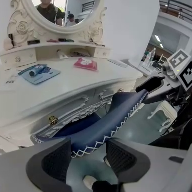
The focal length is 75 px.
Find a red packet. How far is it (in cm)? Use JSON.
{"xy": [85, 63], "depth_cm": 32.8}
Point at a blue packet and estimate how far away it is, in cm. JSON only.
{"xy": [39, 72], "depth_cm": 24.0}
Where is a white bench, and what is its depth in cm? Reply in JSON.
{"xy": [29, 99], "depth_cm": 16.2}
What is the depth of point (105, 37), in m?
0.554
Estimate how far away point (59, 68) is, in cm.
29.6
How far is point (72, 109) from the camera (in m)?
0.303
